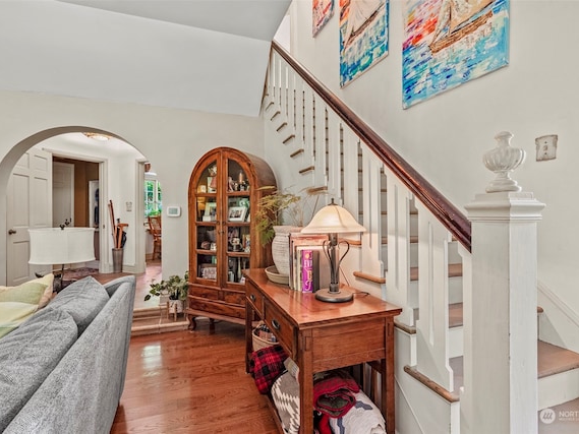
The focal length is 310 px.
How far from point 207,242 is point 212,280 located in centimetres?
39

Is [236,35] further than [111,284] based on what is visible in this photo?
Yes

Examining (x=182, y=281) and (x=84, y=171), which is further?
(x=84, y=171)

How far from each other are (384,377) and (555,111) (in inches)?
58.0

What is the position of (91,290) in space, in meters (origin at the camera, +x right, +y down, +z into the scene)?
(-1.00, 0.37, 1.55)

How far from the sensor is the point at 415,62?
6.94 ft

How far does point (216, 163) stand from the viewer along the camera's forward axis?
3071mm

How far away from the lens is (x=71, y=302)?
1.33 metres

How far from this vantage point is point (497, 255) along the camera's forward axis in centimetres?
89

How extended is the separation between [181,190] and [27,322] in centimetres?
245

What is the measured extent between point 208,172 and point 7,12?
1977 millimetres

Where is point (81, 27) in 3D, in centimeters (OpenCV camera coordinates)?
(-180, -164, 266)

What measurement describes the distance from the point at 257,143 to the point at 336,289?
2.56 m

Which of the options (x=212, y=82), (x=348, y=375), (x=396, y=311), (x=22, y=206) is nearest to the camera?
(x=396, y=311)

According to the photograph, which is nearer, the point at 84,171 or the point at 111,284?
the point at 111,284

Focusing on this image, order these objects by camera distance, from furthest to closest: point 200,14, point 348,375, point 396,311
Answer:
point 200,14
point 348,375
point 396,311

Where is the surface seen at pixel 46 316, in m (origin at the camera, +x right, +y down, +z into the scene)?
(-0.90, 0.37, 1.13)

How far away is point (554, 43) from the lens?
4.67 ft

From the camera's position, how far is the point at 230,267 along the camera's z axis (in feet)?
9.91

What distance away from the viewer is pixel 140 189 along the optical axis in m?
5.40

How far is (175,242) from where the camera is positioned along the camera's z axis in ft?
11.3

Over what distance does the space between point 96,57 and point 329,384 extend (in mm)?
3351

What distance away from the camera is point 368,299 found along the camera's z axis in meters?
1.58
